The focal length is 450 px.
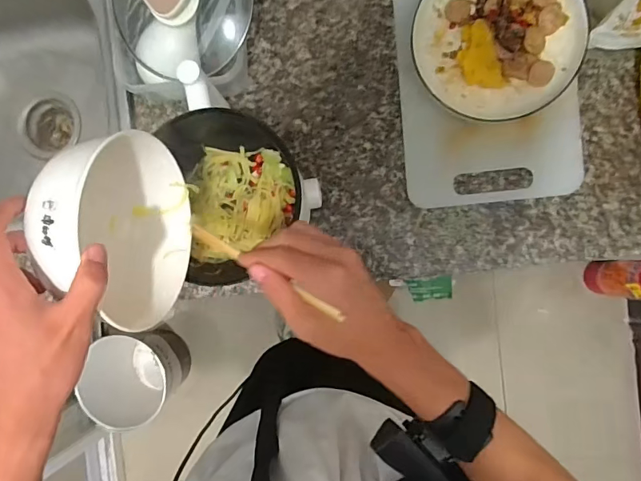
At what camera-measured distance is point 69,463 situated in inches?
48.24

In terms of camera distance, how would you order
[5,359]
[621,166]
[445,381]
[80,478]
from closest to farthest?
[5,359] → [445,381] → [621,166] → [80,478]

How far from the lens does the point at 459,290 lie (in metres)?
1.48

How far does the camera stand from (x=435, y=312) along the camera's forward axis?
152.4cm

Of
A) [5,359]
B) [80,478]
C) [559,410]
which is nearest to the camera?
[5,359]

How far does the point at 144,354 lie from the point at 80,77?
940 millimetres

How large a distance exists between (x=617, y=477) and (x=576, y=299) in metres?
0.60

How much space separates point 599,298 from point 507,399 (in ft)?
1.39

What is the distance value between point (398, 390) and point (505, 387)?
122.9 centimetres

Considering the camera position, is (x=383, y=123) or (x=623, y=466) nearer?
(x=383, y=123)

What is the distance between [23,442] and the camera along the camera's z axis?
0.26 metres

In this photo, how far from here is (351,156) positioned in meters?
0.56

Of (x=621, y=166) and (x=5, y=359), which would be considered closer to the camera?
(x=5, y=359)

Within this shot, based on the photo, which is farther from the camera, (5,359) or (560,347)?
(560,347)

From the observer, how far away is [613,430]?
56.75 inches

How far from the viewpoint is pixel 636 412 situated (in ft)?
4.58

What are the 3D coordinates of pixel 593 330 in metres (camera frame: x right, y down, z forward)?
(0.869, 0.290, 1.442)

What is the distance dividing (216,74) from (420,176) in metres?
0.27

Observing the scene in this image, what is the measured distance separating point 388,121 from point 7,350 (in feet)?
1.50

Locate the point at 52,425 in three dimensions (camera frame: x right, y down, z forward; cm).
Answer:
(-17.0, 11.7, 27.1)

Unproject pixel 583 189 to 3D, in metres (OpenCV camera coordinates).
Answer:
(0.312, -0.059, 0.549)

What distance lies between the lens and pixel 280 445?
1.475 feet

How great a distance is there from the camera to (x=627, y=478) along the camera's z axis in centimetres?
142.1
